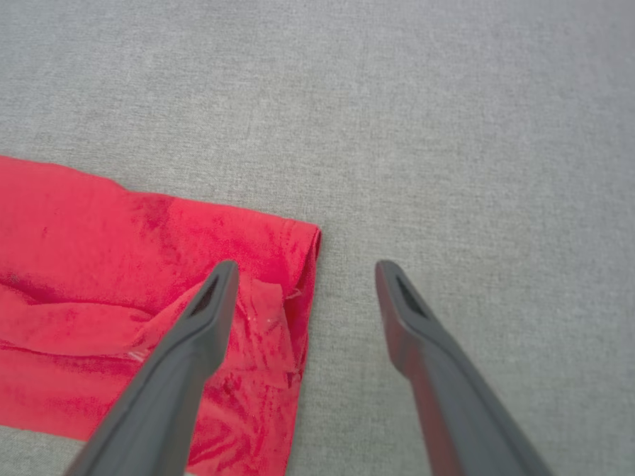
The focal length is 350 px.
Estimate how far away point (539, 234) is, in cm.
19.2
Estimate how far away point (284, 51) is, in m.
0.240
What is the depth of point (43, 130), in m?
0.224
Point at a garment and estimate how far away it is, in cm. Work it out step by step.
Pixel: (11, 248)
Endpoints: (37, 430), (96, 177)
Size in the image = √((96 − 37)² + (430 − 177)²) = 260 px
Actual size ≈ 13.6 cm
Depth = focal length × actual size ÷ size in the image = 350 × 13.6 ÷ 260 = 18.3 cm
